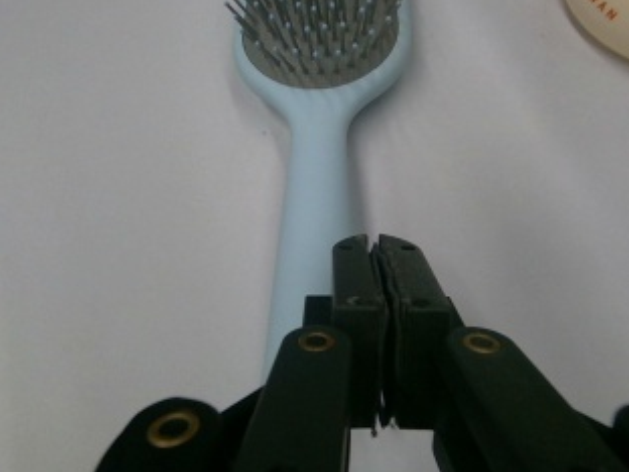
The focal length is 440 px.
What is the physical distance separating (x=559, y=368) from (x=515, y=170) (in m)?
0.072

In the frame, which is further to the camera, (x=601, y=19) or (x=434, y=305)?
(x=601, y=19)

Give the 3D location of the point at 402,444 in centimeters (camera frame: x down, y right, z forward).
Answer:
(6.4, 2.7, 13.3)

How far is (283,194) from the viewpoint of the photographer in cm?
16.8

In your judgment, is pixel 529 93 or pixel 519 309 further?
pixel 529 93

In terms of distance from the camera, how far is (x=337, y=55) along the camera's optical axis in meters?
0.163

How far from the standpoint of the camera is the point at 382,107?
17.8 cm

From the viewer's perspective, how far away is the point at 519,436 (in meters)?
0.047

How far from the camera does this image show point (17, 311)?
0.161 m

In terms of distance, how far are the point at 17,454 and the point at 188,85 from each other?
0.149m

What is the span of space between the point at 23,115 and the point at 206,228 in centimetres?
10.2

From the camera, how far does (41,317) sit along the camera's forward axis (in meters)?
0.160

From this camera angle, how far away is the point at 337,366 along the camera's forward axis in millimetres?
60

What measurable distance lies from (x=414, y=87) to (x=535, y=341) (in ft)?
0.354

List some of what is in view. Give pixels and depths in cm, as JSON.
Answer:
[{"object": "brush handle", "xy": [313, 198], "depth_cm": 14.7}]

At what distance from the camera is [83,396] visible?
0.487ft

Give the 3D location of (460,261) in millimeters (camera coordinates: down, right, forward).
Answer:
(9, 51, 152)

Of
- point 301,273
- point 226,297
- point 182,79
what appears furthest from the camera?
point 182,79
